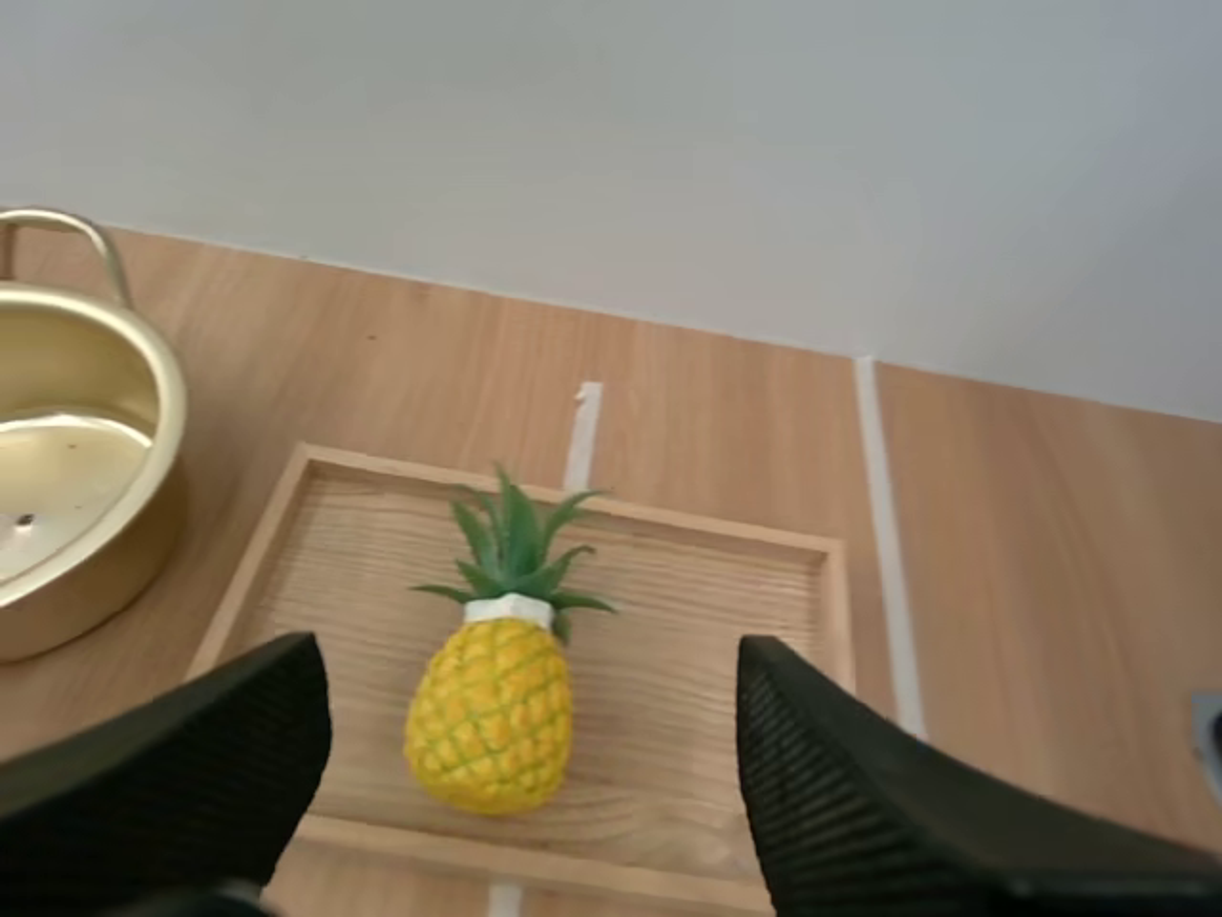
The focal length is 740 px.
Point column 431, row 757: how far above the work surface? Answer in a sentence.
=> It's 0.056 m up.
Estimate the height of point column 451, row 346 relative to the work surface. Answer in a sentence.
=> Its height is 0.000 m.
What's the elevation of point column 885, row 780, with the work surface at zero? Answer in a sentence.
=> It's 0.239 m up.
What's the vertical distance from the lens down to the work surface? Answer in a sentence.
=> The camera is at 0.310 m.
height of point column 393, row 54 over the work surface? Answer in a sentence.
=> Its height is 0.134 m.
